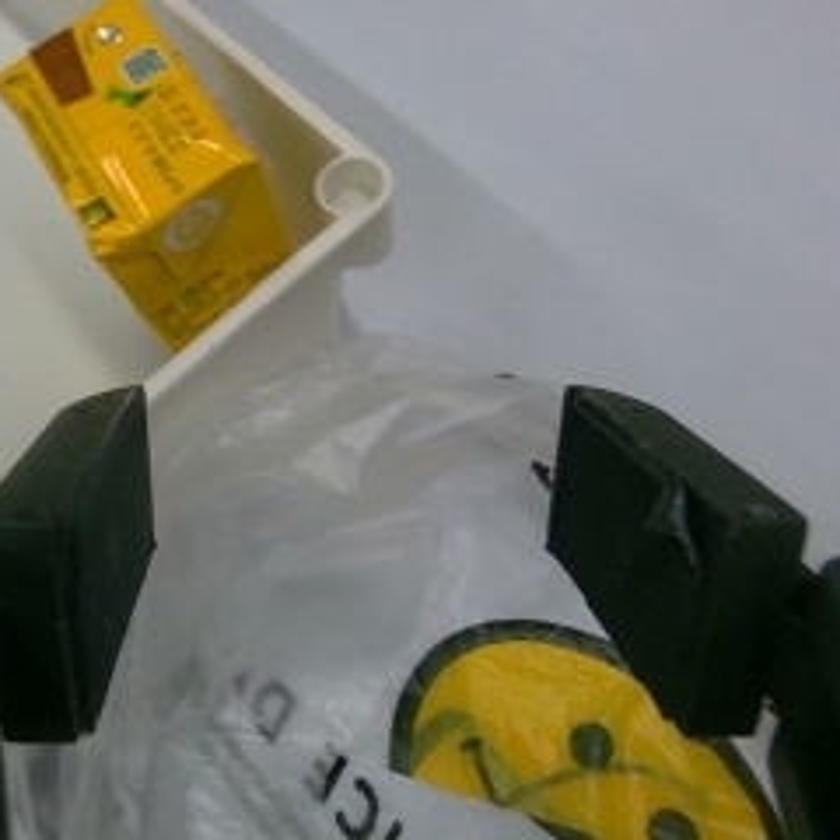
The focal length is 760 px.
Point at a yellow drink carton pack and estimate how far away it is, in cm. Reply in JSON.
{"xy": [159, 176], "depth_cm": 16.0}
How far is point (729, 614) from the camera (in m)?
0.072
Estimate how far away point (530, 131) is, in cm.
27.6
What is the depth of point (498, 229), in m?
0.265
